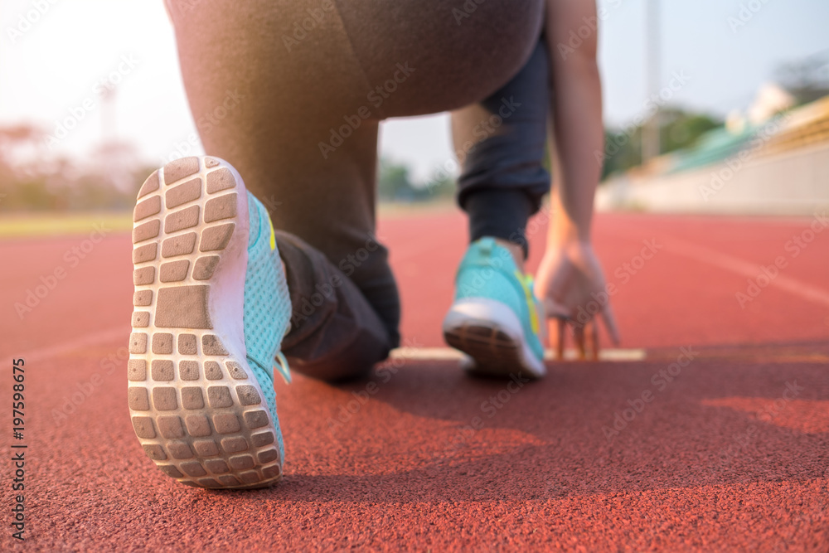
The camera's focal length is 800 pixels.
range to the teal running shoe at pixel (206, 328) = 588 mm
range to pixel (290, 70) = 699 mm
range to pixel (270, 448) = 582 mm
range to pixel (230, 437) = 571 mm
range to pixel (267, 25) = 682 mm
